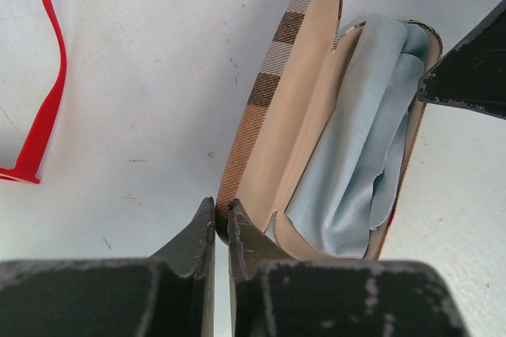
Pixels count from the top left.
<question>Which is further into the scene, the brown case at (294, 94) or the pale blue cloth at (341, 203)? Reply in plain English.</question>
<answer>Of the two, the brown case at (294, 94) and the pale blue cloth at (341, 203), the farther is the pale blue cloth.</answer>
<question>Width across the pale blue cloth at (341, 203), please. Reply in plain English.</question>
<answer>Side to side, the width of the pale blue cloth at (341, 203) is about 5.0 centimeters.</answer>
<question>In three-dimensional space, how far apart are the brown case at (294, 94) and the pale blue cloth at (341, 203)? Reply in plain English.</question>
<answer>Taking depth into account, the brown case at (294, 94) and the pale blue cloth at (341, 203) are 7.4 centimeters apart.</answer>
